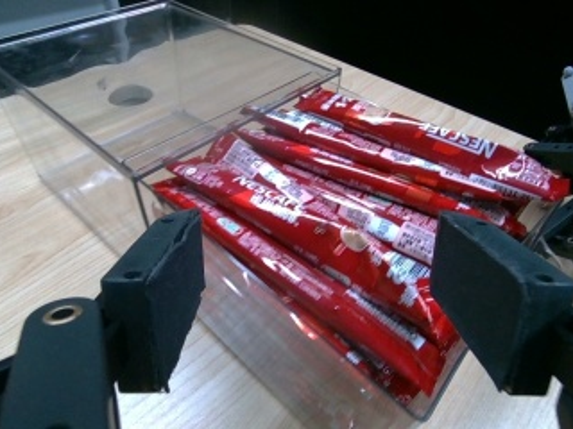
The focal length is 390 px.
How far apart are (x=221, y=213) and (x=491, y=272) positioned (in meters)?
0.122

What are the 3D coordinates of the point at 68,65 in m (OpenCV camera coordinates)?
(-0.162, -0.112, 0.286)

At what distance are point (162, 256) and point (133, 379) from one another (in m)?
0.024

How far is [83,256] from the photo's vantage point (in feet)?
0.887

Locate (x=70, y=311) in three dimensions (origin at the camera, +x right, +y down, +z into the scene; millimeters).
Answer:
(-38, 17, 67)

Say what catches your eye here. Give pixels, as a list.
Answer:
- sachets [332, 215]

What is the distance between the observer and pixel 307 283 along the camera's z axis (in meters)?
0.152

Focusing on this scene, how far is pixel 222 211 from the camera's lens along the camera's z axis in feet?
0.586

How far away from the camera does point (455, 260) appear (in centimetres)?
9.1

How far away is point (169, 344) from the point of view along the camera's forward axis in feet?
0.257

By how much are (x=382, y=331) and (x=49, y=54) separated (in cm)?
28.7

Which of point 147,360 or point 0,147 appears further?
point 0,147

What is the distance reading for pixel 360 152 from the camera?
19.5cm

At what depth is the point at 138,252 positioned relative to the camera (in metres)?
0.078

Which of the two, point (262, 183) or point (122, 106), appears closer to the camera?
point (262, 183)

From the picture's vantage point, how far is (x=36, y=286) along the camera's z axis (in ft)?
0.822

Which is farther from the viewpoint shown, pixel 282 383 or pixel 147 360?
pixel 282 383

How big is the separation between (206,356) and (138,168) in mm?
118
